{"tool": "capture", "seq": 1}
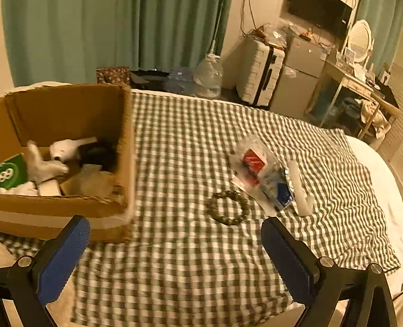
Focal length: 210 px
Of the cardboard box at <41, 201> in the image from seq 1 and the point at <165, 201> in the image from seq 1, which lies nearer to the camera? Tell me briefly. the cardboard box at <41, 201> in the image from seq 1
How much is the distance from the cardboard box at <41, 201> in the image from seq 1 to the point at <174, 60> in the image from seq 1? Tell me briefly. I get 210.3 cm.
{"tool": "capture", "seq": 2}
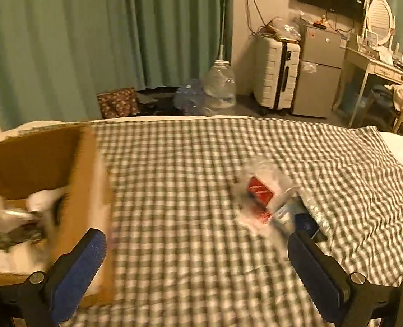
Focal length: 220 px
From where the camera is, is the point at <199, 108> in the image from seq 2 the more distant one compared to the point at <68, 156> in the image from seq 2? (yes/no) Yes
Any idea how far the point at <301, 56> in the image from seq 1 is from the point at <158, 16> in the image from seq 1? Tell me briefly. It comes to 137.2 cm.
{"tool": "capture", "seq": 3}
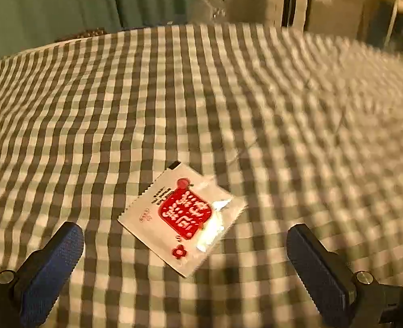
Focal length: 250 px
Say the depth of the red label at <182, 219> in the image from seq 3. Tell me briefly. The red label at <182, 219> in the image from seq 3 sits about 15.8 cm away.
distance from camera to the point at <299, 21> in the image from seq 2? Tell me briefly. About 142.3 cm from the camera.
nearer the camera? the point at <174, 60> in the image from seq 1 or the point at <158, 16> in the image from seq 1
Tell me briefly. The closer one is the point at <158, 16> in the image from seq 1.
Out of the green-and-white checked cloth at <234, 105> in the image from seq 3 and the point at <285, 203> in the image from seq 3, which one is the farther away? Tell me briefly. the green-and-white checked cloth at <234, 105> in the image from seq 3
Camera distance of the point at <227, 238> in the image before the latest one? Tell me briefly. I'd say 31.6 cm.
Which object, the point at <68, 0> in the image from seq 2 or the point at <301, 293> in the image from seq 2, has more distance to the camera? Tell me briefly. The point at <68, 0> in the image from seq 2, it's more distant.
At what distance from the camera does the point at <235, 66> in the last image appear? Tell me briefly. Its depth is about 25.4 cm.
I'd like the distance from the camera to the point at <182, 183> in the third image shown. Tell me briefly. Depth: 17.3 cm.
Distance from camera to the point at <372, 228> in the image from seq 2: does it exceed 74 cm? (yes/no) No
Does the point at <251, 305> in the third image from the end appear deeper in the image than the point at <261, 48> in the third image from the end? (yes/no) No
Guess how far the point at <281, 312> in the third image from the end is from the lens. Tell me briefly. About 23.7 cm from the camera.
